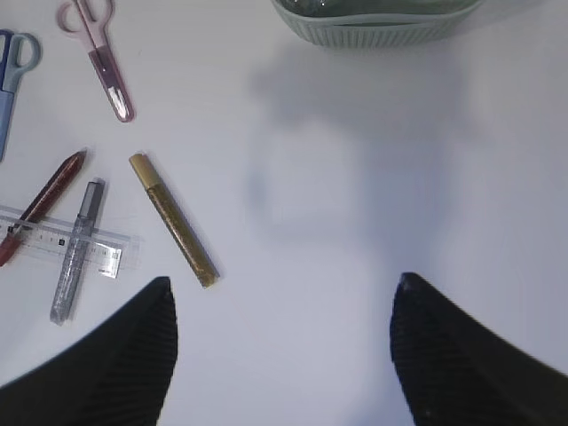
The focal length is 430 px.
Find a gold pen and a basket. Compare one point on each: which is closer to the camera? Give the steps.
Gold pen: pixel (174, 220), depth ≈ 37.4 cm
Basket: pixel (373, 26), depth ≈ 28.1 cm
Depths: 28.1 < 37.4
Answer: basket
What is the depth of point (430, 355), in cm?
9.3
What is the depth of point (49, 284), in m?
0.401
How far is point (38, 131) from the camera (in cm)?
40.2
